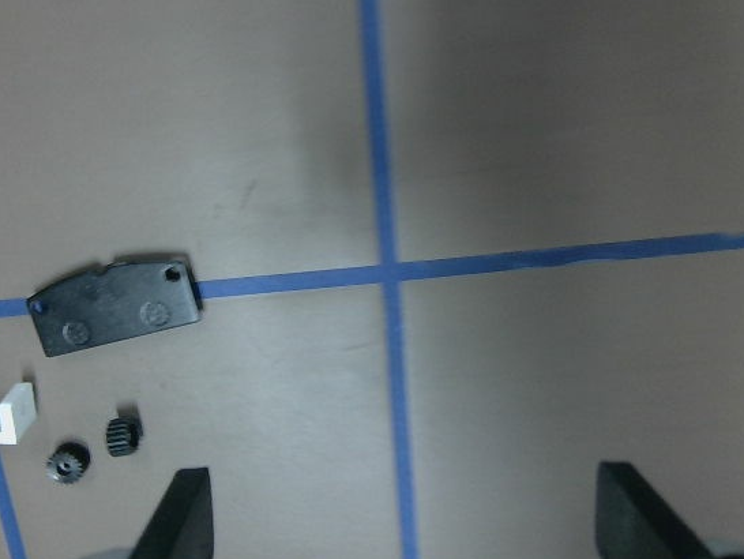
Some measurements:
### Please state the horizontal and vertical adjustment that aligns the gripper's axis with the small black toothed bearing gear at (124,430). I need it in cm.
left: 13.9 centimeters / down: 6.2 centimeters

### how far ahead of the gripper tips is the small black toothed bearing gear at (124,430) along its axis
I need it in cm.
18.2 centimeters

